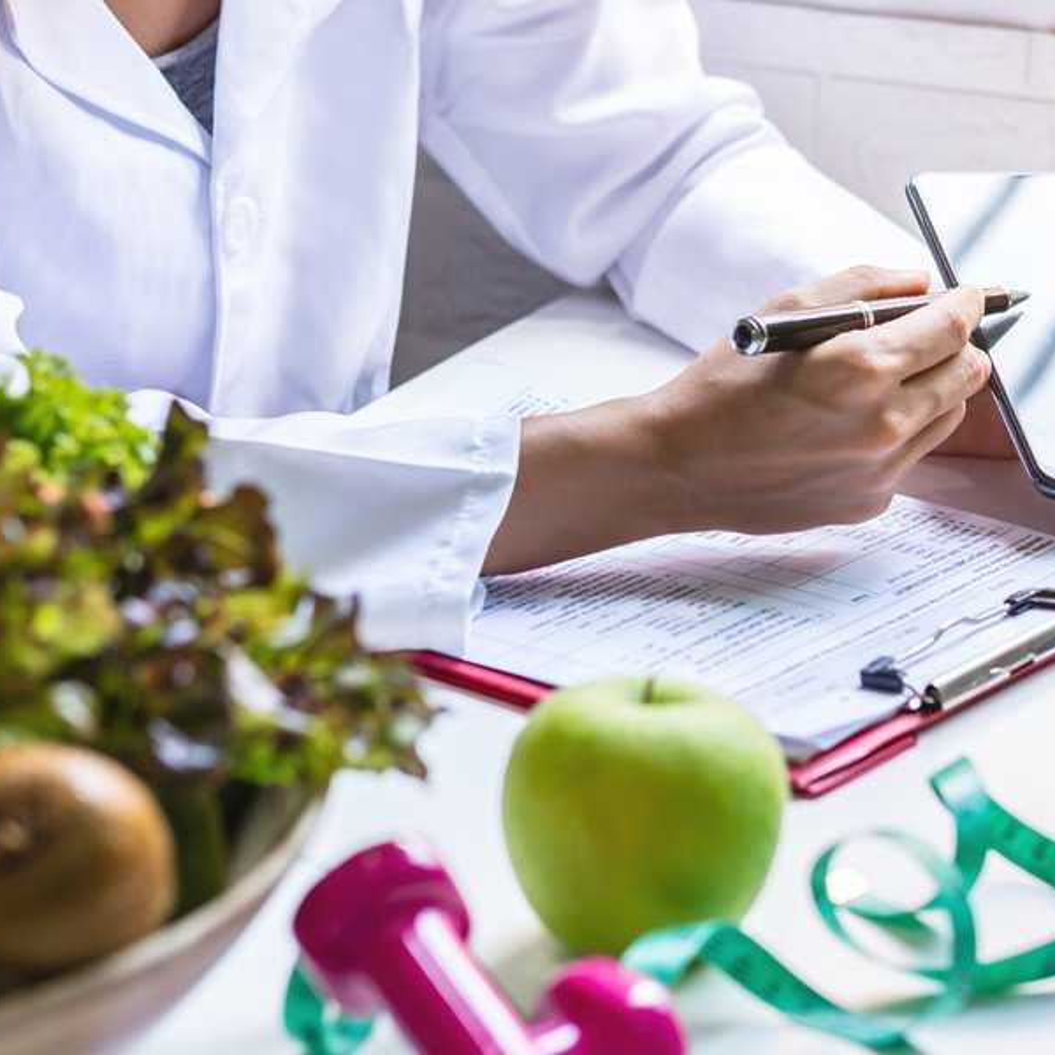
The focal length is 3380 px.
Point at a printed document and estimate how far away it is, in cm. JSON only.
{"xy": [788, 612], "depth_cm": 111.5}
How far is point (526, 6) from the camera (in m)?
1.445
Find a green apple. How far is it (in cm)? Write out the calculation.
Location: (640, 809)
Edge pixels: (510, 862), (779, 753)
Size in pixels = sqrt((779 - 510)^2 + (862 - 753)^2) = 290 px
Actual size: about 7.7 cm
Depth = focal length * actual size / size in pixels = 3380 * 7.7 / 290 = 89.7 cm
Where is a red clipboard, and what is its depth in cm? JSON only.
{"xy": [862, 741], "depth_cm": 102.4}
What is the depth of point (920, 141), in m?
1.598
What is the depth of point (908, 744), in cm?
103.2
